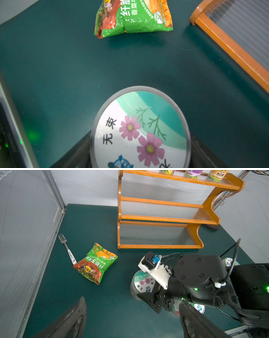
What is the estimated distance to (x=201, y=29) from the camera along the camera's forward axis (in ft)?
0.654

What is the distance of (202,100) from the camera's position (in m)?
0.166

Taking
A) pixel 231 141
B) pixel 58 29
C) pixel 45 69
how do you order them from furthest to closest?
1. pixel 58 29
2. pixel 45 69
3. pixel 231 141

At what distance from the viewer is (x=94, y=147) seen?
7.0 centimetres

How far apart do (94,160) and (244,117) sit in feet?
0.743

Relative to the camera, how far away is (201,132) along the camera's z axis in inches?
6.07

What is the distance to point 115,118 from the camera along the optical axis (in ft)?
0.252

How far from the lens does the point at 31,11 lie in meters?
0.236

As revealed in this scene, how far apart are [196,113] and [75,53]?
260 mm

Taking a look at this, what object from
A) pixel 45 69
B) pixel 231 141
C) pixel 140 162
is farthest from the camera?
pixel 45 69

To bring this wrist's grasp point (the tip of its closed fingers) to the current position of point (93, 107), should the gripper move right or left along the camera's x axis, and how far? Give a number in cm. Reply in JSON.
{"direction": "left", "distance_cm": 8.2}

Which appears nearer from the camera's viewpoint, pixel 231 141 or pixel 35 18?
pixel 231 141

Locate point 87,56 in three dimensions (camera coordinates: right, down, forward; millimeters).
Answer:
(-105, -49, 197)

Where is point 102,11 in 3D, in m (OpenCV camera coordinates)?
(-0.069, -0.129, 0.185)

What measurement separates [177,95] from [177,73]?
40mm

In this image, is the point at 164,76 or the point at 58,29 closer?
the point at 164,76

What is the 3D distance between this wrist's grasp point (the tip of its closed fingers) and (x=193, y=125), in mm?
112

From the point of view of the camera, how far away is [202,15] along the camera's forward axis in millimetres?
177

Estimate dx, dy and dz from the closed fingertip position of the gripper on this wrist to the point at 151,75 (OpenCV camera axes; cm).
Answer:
(2.5, -6.2, 8.6)

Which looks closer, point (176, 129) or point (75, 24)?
point (176, 129)

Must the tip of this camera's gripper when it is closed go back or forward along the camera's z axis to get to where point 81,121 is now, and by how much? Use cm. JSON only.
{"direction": "forward", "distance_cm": 7.2}

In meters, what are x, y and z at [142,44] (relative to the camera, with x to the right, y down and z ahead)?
(0.010, -0.071, 0.197)

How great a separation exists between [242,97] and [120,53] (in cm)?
23.4

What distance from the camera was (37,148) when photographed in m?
0.161

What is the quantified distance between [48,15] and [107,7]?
168 millimetres

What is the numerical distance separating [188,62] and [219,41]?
5.9 cm

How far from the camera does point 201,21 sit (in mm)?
176
